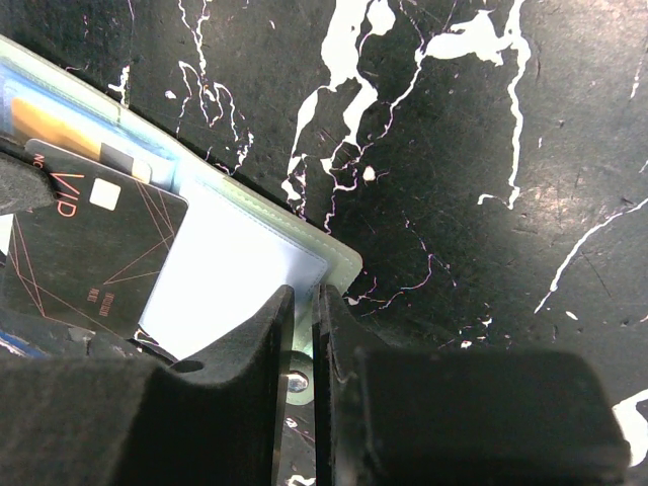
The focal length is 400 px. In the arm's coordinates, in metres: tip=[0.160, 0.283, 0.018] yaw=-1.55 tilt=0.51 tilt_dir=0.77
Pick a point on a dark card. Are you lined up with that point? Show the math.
Dark card: at (88, 253)
Where the gripper would land: (305, 288)
Error right in the picture ~ -0.084 m
Error up in the picture ~ 0.008 m
Picture right, in the arm's axes = (cos(yaw), sin(yaw)) = (cos(-1.55), sin(-1.55)) = (0.021, -1.000)
Picture up, in the arm's axes = (-sin(yaw), cos(yaw)) = (1.000, 0.021)
Move = error right * picture right + error up * picture up = -0.084 * (0.021, -1.000) + 0.008 * (1.000, 0.021) = (0.006, 0.084) m
New position = tip + move = (0.160, 0.283) + (0.006, 0.084) = (0.166, 0.367) m
Length of the move = sqrt(0.006**2 + 0.084**2) = 0.084 m
Lined up (within 0.02 m)? 0.084 >= 0.02, so no
